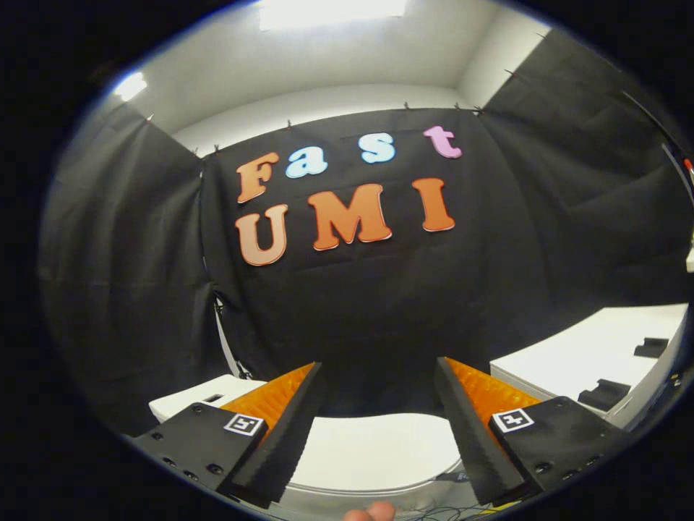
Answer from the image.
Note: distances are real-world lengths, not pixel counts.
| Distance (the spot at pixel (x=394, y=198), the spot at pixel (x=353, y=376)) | 119 centimetres |
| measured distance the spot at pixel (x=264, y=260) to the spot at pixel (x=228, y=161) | 94 centimetres |
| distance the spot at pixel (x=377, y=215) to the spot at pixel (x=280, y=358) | 113 centimetres |
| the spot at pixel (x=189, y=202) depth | 128 centimetres |
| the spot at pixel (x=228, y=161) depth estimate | 141 centimetres |
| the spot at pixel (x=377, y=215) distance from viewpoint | 122 centimetres |
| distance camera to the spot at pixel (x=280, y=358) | 128 centimetres |
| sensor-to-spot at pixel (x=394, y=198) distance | 122 centimetres |
